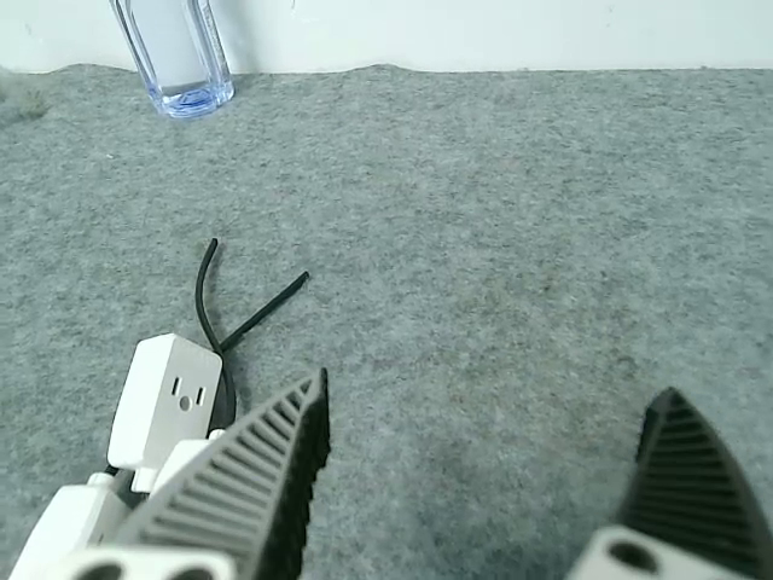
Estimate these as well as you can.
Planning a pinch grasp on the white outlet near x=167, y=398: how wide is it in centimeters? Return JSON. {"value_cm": 3}
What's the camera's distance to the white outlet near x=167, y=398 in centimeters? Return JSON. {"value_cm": 20}
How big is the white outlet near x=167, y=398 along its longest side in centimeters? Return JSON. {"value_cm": 6}
